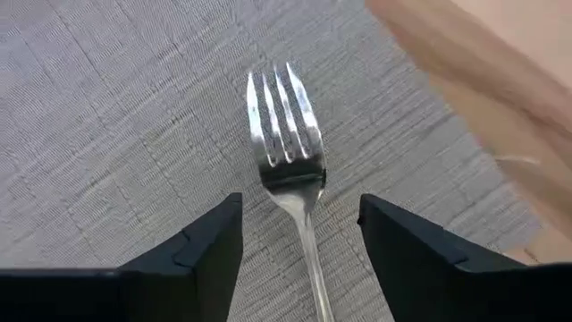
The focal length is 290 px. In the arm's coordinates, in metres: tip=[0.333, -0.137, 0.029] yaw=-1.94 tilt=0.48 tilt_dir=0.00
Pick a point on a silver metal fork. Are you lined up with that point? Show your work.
Silver metal fork: at (296, 173)
Going straight down, the gripper lands at: (316, 207)
Error right in the picture ≈ -0.008 m
Error up in the picture ≈ 0.014 m
Picture right, in the arm's axes = (cos(yaw), sin(yaw)) = (cos(-1.94), sin(-1.94)) = (-0.361, -0.933)
Picture up, in the arm's axes = (-sin(yaw), cos(yaw)) = (0.933, -0.361)
Move = error right * picture right + error up * picture up = -0.008 * (-0.361, -0.933) + 0.014 * (0.933, -0.361) = (0.016, 0.002) m
New position = tip + move = (0.333, -0.137) + (0.016, 0.002) = (0.349, -0.135) m
Distance to move = sqrt(0.016^2 + 0.002^2) = 0.016 m
Lined up (within 0.02 m)? 0.016 < 0.02, so yes
